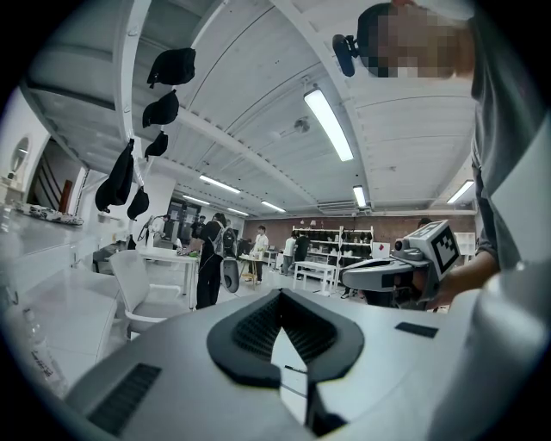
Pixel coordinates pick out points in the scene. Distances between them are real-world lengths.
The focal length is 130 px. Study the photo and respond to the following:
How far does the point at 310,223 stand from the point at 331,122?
3.883m

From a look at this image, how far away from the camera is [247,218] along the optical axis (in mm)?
5859

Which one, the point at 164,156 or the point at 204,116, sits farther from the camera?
the point at 164,156

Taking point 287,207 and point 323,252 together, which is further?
point 287,207

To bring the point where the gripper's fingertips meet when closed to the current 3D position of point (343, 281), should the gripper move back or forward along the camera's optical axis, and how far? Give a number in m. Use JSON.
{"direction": "forward", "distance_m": 0.056}

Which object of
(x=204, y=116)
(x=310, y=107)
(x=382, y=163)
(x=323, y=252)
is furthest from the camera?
(x=323, y=252)

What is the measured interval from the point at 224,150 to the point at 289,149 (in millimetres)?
1413

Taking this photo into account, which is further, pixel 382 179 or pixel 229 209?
pixel 229 209

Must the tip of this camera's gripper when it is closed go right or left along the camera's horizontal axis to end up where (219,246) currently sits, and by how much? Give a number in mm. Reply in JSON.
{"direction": "left", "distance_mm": 736}

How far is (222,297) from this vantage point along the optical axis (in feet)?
6.970

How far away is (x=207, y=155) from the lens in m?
2.680

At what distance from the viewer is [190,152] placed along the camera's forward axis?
8.487 feet

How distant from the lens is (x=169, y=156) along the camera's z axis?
104.71 inches

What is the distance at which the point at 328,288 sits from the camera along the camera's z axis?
3.426 metres

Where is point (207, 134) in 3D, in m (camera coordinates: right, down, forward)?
(-1.195, -1.504, 1.796)

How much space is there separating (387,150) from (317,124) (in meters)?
1.347

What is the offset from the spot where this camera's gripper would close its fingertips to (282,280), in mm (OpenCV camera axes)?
(156, 1757, 3816)

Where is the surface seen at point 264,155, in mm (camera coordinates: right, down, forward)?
(-274, -1448, 2575)

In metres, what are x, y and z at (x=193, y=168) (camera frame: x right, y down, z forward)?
(-2.493, -1.629, 3.287)

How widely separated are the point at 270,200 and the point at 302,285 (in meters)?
3.339

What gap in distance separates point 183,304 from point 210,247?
3.557ft

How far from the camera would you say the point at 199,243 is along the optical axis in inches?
59.05

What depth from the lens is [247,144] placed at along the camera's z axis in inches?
90.00

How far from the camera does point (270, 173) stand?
2926mm

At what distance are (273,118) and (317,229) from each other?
3861 mm

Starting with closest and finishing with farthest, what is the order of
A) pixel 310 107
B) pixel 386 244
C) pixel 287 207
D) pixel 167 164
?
pixel 310 107, pixel 167 164, pixel 386 244, pixel 287 207

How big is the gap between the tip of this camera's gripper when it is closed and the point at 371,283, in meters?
0.129
